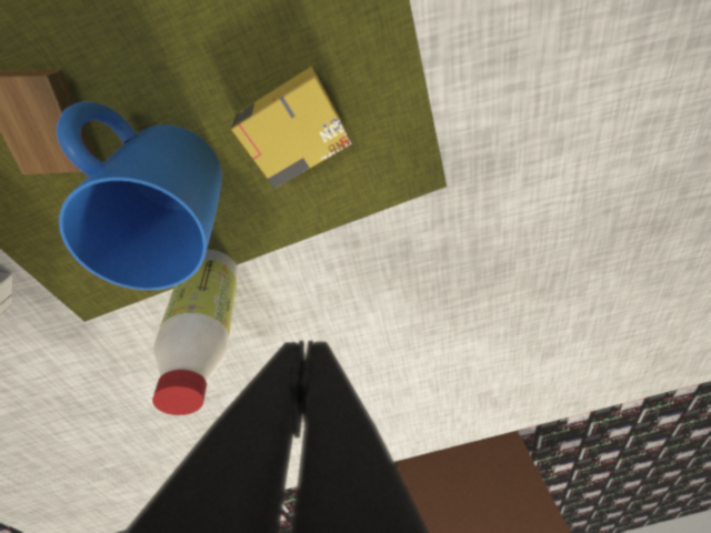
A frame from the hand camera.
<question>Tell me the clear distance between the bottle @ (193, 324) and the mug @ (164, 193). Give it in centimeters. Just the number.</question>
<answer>3.7</answer>
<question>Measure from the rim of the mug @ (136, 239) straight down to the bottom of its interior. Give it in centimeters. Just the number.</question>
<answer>9.3</answer>
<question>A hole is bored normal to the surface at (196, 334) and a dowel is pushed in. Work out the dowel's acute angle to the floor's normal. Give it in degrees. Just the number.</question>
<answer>67</answer>
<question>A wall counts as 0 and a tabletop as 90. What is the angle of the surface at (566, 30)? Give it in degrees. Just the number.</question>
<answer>90</answer>
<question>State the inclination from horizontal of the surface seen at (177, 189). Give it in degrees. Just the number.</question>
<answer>90</answer>
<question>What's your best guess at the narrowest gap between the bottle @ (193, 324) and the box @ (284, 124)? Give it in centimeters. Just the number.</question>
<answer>9.2</answer>
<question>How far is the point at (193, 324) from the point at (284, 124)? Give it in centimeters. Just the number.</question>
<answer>14.7</answer>
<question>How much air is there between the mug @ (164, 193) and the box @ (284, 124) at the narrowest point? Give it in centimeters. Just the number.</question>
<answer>2.9</answer>
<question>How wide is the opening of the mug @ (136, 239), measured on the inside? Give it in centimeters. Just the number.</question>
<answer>6.9</answer>
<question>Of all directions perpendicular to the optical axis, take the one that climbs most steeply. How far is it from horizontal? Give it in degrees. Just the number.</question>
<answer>38</answer>
